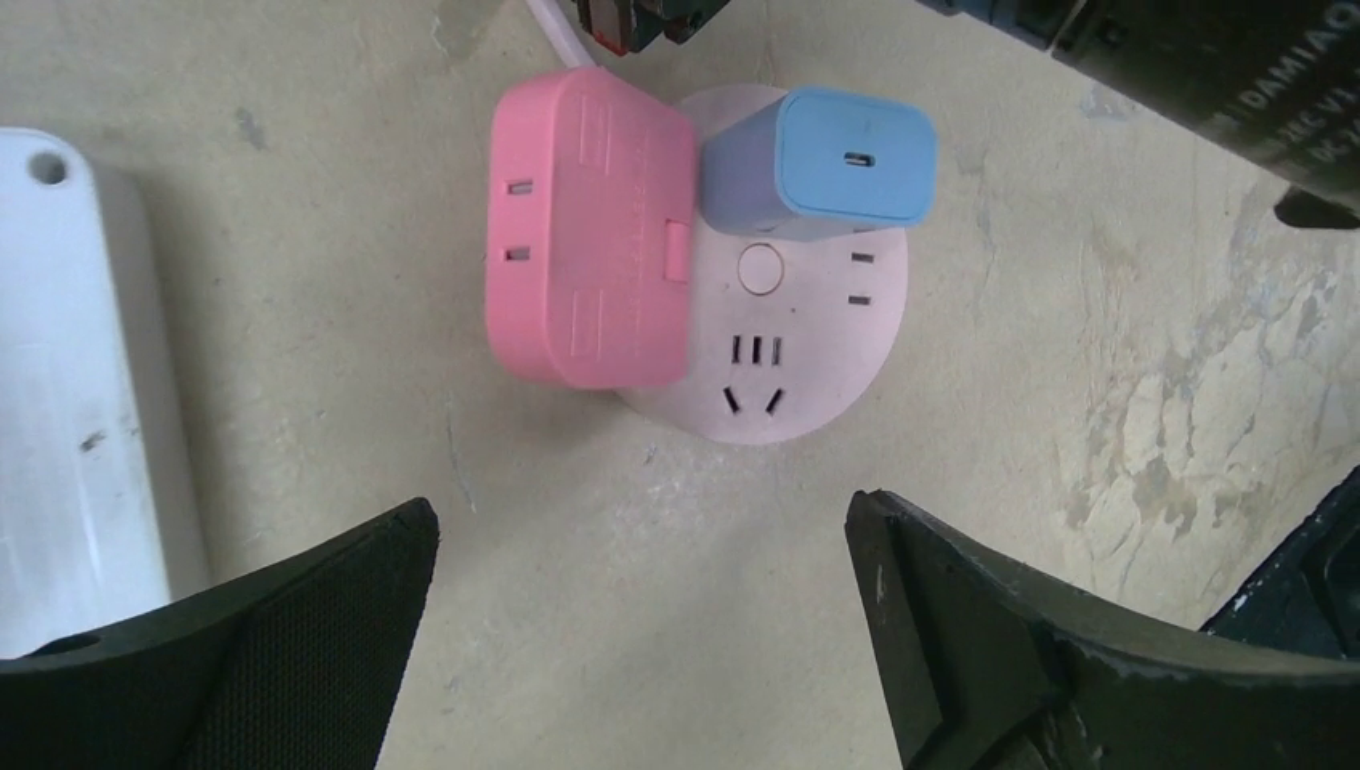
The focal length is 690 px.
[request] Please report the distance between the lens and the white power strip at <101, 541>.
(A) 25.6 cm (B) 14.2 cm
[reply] (B) 14.2 cm
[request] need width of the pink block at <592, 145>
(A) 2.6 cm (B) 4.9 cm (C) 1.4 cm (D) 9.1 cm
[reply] (B) 4.9 cm
